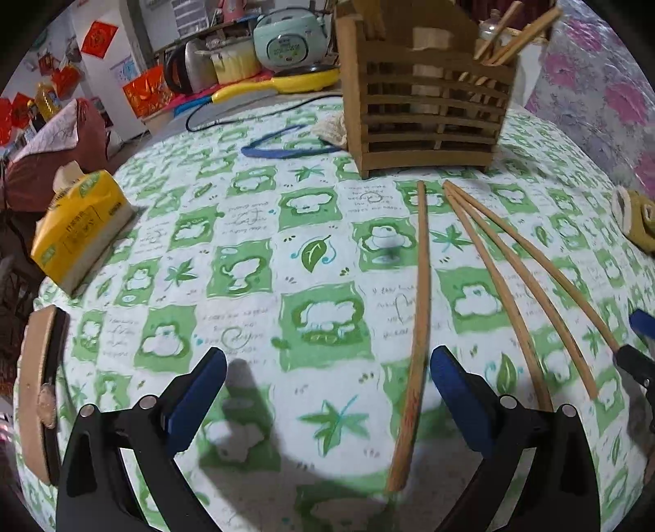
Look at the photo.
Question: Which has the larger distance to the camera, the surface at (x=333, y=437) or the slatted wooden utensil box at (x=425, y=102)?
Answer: The farther one is the slatted wooden utensil box at (x=425, y=102).

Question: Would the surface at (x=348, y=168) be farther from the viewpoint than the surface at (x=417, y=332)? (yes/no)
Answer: yes

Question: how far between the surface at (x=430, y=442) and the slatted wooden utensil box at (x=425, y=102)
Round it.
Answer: Best guess: 0.22 m.

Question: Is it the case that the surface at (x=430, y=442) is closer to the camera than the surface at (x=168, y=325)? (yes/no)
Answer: yes

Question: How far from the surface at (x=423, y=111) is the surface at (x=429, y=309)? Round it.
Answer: Estimated: 0.15 m.

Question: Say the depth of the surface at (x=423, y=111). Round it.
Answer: The surface at (x=423, y=111) sits about 0.16 m away.

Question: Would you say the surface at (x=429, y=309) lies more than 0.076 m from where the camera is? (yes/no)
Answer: yes

